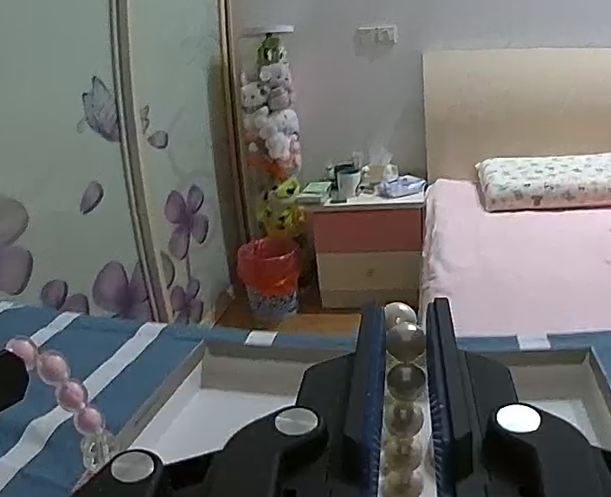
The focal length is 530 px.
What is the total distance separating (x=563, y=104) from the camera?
1969mm

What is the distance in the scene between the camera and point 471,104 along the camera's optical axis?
2.078 meters

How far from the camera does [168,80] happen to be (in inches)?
72.36

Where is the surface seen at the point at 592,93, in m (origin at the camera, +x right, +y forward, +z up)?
(1.181, 1.922, 0.631)

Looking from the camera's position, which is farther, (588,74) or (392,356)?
(588,74)

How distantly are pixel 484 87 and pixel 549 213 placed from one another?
0.674m

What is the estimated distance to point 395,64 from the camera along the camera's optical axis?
216.9cm

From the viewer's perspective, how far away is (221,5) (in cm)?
222.0

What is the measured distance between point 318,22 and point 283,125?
496mm

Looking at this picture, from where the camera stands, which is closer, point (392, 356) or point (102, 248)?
point (392, 356)

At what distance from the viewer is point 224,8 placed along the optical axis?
7.329 ft

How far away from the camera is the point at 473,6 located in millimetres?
2007

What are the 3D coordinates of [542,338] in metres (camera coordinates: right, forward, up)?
(0.213, 0.452, -0.087)

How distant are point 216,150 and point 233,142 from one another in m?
0.124

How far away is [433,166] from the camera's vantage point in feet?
7.175

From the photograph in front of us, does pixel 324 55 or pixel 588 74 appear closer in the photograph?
pixel 588 74

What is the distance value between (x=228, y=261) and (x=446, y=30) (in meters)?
1.391
